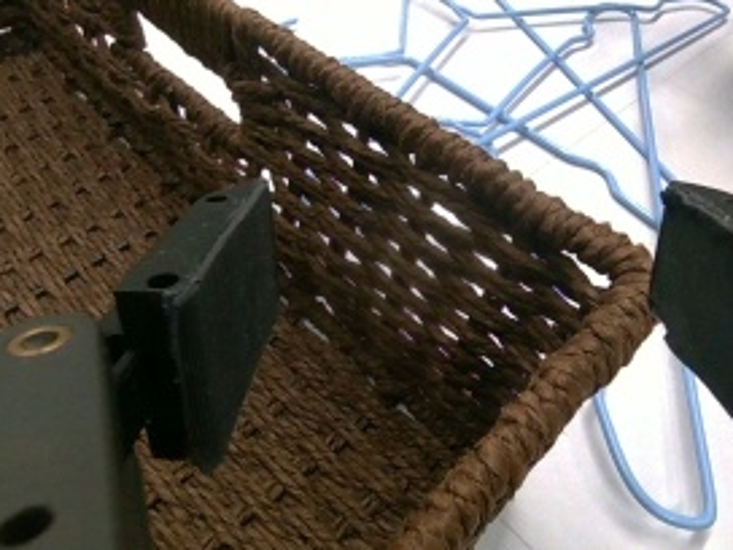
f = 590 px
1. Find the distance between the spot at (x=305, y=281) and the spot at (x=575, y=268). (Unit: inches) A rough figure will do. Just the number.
5
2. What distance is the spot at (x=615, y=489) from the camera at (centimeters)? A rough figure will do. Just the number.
20
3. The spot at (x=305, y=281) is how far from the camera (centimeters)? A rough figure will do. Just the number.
23
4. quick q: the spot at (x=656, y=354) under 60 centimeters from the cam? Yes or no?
yes
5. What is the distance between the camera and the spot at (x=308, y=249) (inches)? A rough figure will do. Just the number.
8
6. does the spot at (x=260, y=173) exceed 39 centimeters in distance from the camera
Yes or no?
no
